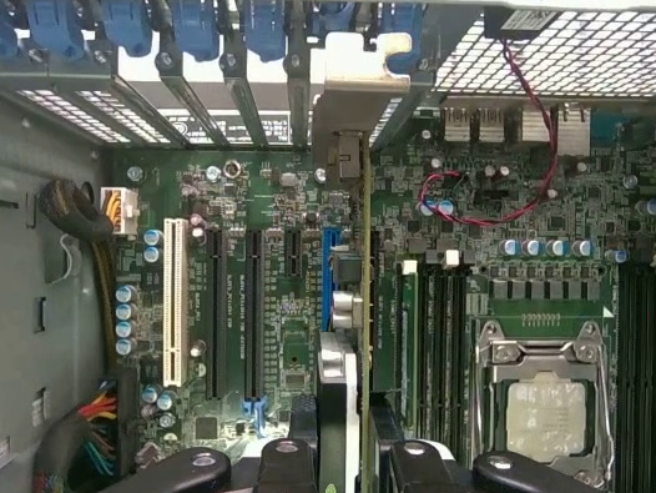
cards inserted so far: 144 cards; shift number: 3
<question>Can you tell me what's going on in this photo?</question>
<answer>Black gripper fingers are at an upright expansion card above a green circuit board inside an open computer case.</answer>
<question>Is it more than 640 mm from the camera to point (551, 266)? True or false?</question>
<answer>False.</answer>
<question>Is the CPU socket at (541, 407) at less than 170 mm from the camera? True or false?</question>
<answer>False.</answer>
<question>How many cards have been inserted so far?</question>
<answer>So far, 144 cards have been inserted.</answer>
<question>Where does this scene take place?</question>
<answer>It is inside an open metal computer case.</answer>
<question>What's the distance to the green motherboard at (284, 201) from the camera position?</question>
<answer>264 mm.</answer>
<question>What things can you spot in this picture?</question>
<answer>Circuit board, processor, expansion card, slots, cables, metal case, black gripper fingers</answer>
